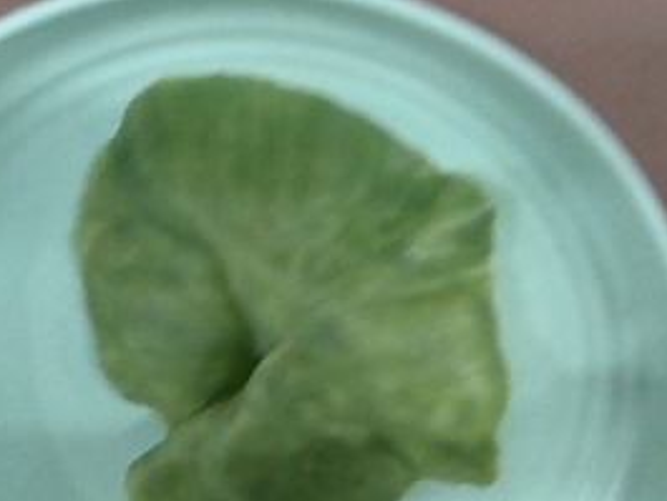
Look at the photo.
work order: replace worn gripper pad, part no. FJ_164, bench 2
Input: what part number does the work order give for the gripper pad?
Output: FJ_164
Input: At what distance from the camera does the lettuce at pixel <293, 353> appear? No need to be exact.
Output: 20 centimetres.
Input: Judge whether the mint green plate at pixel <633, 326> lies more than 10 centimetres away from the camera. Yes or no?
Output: Yes.
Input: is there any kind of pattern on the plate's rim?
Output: yeah, it has plain concentric ridges running around it.
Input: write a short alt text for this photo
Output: a slightly blurry close-up of a green leaf lying on a pale mint plate.
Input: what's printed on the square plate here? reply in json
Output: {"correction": "the plate is round, not square", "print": "none visible"}
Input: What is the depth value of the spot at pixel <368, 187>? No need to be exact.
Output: 20 centimetres.
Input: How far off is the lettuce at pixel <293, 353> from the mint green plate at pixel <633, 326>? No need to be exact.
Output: 8 centimetres.
